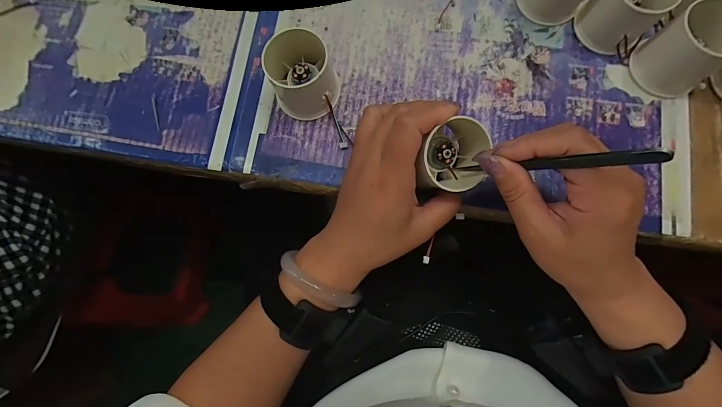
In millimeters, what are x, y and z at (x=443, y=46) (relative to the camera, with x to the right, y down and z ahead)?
(74, -142, 309)

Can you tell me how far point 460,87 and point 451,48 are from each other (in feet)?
0.130

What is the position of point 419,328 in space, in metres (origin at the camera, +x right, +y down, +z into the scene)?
(0.058, 0.126, 0.345)

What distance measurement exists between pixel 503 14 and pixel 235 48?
247 mm

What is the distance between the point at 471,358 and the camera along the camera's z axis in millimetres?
286

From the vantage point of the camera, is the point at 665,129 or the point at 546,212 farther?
the point at 665,129

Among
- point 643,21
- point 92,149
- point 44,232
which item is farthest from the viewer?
point 44,232

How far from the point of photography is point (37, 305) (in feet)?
1.586

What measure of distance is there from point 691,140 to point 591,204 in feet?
0.599

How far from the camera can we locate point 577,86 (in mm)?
294

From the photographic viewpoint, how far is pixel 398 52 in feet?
1.018

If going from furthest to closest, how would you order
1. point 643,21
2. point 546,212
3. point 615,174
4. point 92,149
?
point 92,149 → point 643,21 → point 546,212 → point 615,174

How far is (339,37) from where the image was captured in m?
0.315

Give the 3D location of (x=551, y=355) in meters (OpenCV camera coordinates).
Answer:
(0.148, 0.117, 0.265)

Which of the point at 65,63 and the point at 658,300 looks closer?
the point at 658,300

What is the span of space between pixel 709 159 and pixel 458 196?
0.691 feet

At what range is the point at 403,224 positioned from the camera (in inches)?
9.39

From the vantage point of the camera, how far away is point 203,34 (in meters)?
0.321

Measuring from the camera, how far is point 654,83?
291mm

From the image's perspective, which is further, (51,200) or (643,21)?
(51,200)

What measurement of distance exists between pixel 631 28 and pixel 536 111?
9.4cm

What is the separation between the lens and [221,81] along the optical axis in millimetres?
312

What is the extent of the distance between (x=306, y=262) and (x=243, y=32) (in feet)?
0.734
